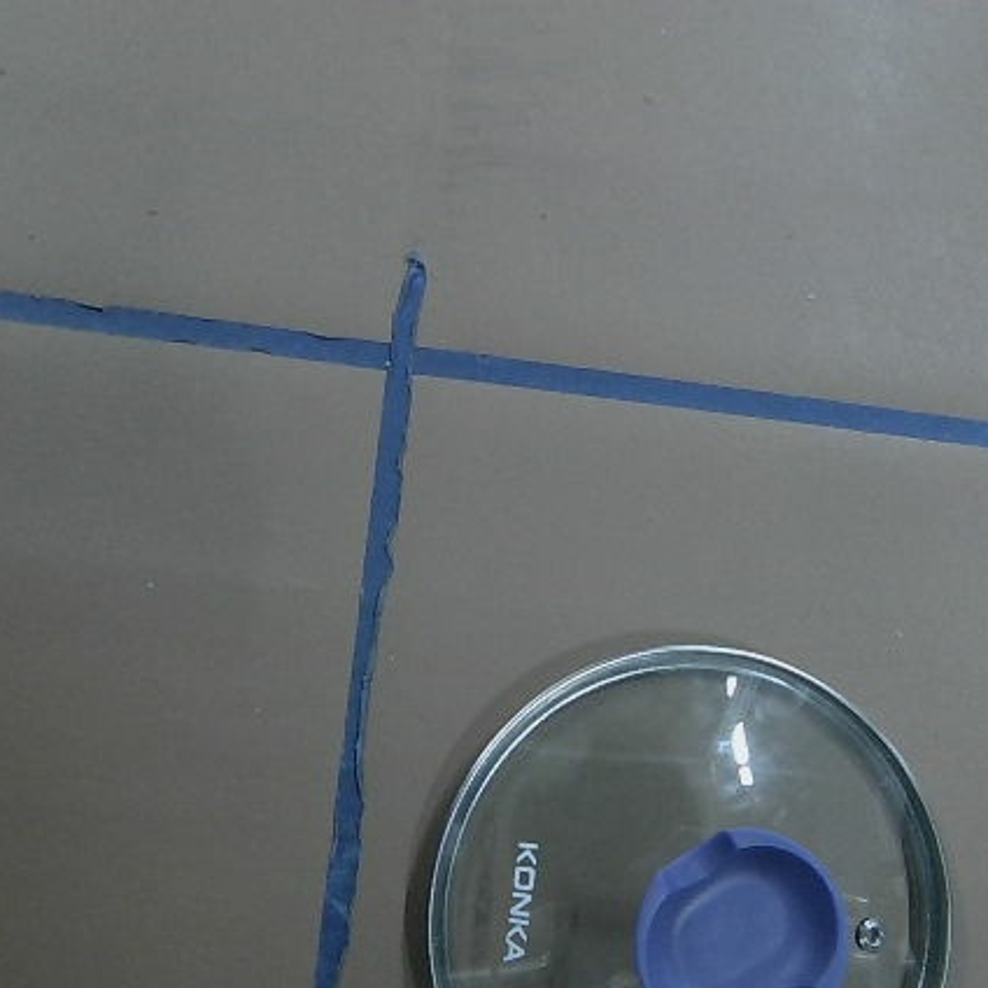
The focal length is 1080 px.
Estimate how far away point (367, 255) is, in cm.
37.5
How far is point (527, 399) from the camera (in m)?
0.376
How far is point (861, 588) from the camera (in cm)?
38.5
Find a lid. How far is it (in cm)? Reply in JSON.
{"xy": [690, 891], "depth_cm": 31.2}
